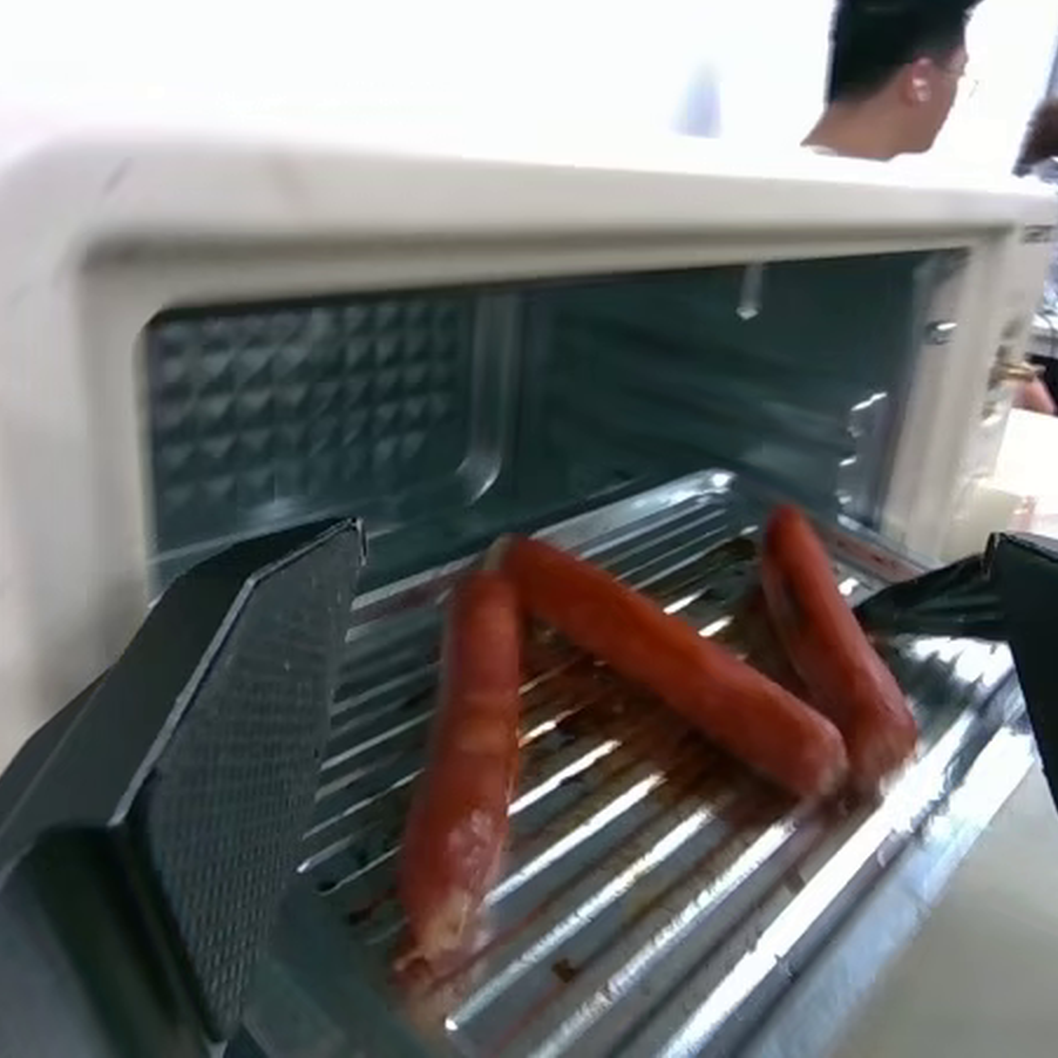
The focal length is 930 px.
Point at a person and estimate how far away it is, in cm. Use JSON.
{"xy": [906, 38], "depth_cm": 114.3}
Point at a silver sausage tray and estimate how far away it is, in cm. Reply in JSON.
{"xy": [634, 869], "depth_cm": 18.6}
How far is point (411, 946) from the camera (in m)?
0.16
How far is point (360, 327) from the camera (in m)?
0.35
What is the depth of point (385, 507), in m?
0.39
